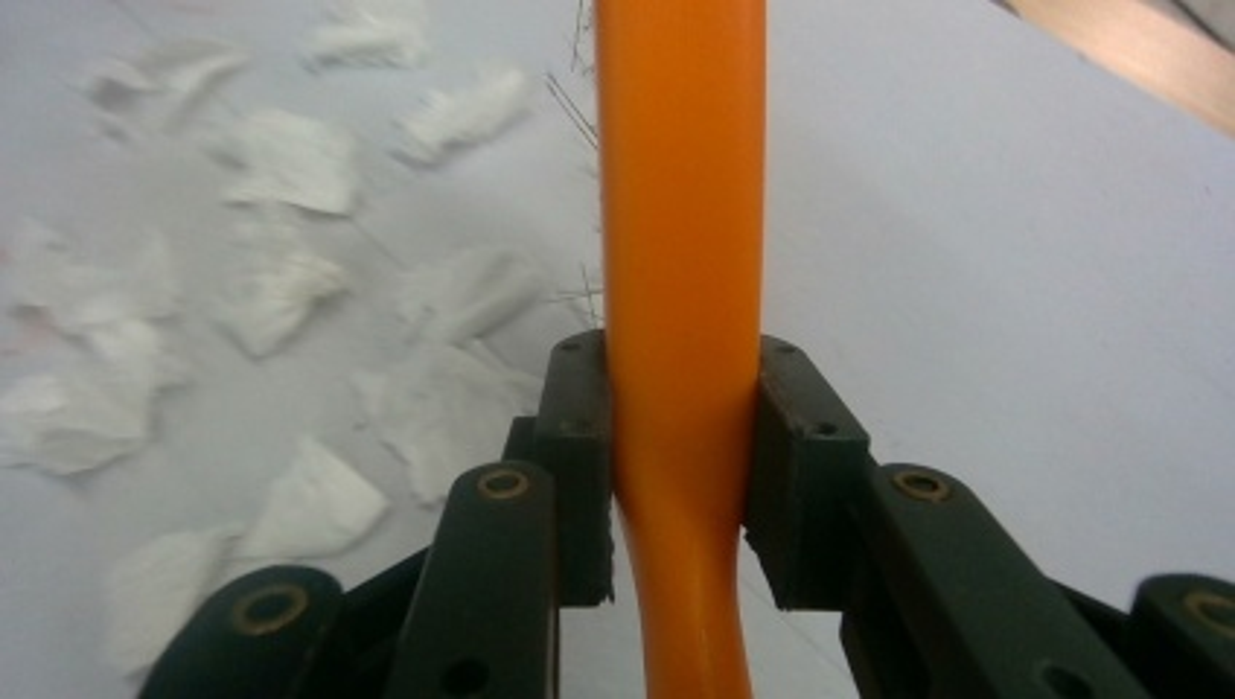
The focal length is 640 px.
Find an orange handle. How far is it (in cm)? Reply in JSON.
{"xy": [680, 48], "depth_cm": 7.8}
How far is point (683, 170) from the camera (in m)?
0.081
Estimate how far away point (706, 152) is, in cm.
8.1
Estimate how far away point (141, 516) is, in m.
0.183
